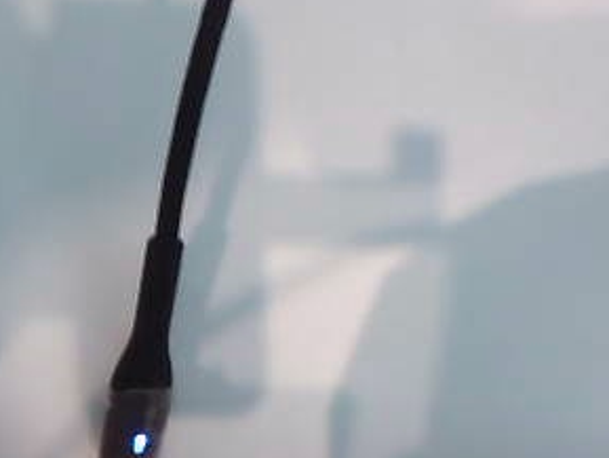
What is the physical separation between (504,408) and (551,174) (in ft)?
0.134

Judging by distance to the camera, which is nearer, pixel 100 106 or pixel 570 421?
pixel 100 106

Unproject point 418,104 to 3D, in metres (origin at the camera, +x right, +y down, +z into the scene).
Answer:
(0.018, -0.020, 0.156)

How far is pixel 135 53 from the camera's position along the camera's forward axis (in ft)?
0.487

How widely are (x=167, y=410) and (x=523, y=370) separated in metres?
0.061

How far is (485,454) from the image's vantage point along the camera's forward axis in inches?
6.71

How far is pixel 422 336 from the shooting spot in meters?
0.165

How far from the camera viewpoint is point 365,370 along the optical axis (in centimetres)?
16.5

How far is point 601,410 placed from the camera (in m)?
0.171

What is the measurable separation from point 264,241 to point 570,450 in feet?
0.212

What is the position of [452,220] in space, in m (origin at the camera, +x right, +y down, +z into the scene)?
(0.024, -0.001, 0.161)

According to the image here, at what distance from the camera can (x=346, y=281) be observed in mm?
161

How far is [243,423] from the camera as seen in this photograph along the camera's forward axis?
164mm

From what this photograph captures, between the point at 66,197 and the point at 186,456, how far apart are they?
0.161 ft

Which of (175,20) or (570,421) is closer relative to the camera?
(175,20)

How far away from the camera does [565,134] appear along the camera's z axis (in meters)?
0.160

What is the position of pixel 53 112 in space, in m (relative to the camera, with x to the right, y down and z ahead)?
(-0.040, -0.018, 0.149)

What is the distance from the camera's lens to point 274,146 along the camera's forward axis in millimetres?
155

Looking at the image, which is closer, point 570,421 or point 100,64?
point 100,64
